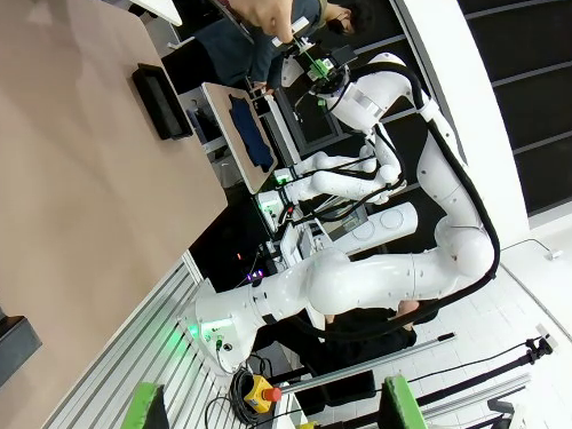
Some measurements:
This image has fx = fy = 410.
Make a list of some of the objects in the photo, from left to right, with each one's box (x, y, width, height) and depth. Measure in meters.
1. black rectangular tray: [132, 63, 61, 77]; 0.793 m
2. dark blue cloth: [230, 96, 43, 76]; 2.364 m

